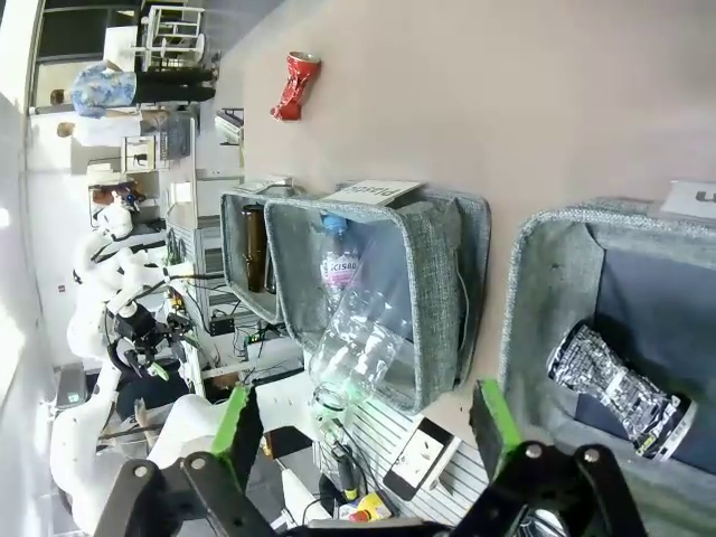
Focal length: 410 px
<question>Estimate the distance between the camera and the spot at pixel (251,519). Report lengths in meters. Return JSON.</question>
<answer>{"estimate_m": 0.078}</answer>
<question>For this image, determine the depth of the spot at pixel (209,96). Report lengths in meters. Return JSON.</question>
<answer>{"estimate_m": 3.681}</answer>
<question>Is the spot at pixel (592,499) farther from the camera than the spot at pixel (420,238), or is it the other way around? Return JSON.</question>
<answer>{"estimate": "spot at pixel (420,238)"}</answer>
